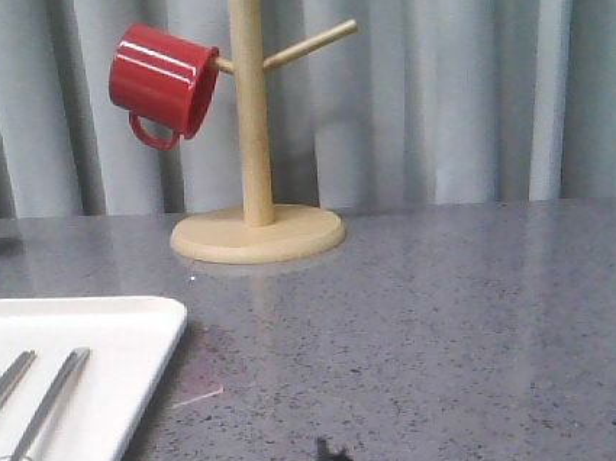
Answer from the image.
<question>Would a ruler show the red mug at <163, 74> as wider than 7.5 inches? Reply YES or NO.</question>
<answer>NO.</answer>
